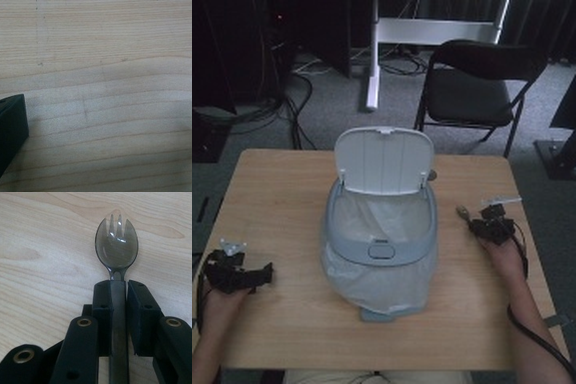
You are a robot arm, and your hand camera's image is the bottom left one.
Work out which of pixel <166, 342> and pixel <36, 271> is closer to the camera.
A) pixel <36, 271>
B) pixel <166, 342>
B
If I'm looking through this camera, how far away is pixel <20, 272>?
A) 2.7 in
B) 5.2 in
B
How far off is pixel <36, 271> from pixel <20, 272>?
0.5 in
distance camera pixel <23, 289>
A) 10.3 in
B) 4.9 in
B
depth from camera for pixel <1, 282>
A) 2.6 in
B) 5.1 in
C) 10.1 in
B
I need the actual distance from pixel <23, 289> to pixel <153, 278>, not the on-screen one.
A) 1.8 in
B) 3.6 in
B
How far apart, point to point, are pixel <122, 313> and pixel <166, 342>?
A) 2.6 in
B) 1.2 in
B
